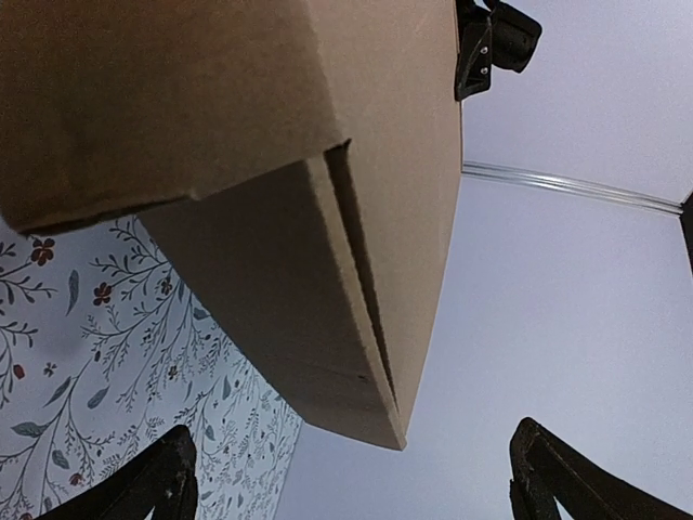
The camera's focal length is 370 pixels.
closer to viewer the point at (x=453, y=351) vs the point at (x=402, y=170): point at (x=402, y=170)
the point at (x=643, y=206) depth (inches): 32.1
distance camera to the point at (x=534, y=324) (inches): 29.2
